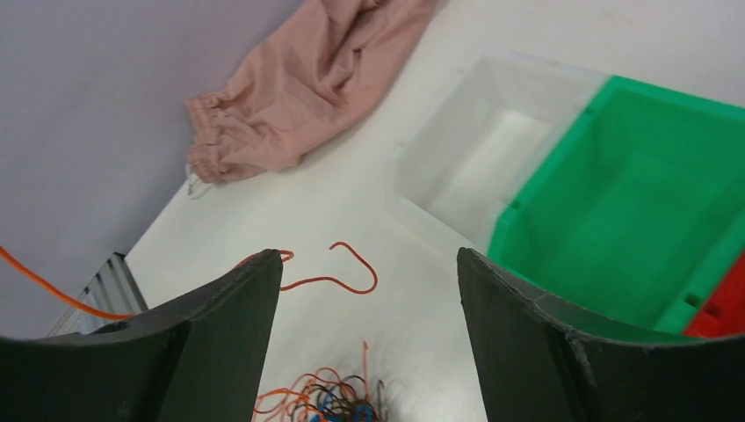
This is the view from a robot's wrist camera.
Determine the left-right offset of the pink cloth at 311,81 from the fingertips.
80 mm left
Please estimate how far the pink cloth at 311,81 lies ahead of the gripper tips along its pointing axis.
385 mm
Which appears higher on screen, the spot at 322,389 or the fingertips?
the fingertips
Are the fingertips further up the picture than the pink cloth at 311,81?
no
